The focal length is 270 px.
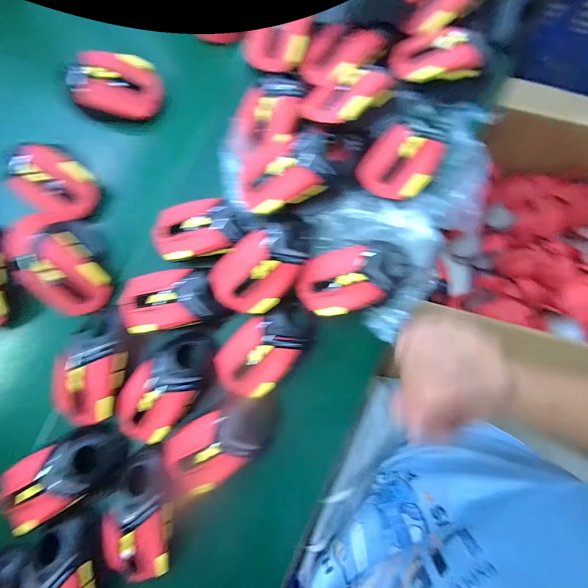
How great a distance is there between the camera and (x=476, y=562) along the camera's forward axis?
0.597 feet

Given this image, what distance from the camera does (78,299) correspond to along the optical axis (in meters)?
0.282

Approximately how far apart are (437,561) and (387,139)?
1.210 feet

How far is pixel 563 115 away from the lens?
539mm

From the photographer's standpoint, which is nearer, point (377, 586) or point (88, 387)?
point (377, 586)

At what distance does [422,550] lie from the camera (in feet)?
0.700

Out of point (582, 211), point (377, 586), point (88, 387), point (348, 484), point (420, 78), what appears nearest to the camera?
point (377, 586)

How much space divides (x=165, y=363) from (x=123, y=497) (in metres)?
0.134

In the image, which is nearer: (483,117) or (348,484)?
(483,117)

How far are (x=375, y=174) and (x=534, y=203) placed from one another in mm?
484

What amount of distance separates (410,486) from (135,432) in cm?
30.1

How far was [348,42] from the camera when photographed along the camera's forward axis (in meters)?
0.295

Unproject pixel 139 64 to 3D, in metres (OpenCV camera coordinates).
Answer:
(-0.178, -0.264, 0.308)

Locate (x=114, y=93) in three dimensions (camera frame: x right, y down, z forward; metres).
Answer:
(-0.206, -0.230, 0.307)

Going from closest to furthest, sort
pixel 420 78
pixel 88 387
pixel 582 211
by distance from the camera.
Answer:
pixel 88 387 < pixel 420 78 < pixel 582 211

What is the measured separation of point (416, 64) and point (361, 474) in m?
0.503

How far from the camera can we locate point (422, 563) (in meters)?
0.204

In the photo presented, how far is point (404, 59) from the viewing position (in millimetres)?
306

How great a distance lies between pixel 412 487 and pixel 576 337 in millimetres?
453

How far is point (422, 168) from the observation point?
27.6 centimetres

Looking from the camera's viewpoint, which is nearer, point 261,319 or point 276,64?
point 261,319

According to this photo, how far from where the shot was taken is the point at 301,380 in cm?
30.3

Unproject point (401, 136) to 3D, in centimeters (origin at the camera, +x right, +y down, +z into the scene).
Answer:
(11.1, -16.4, 27.8)
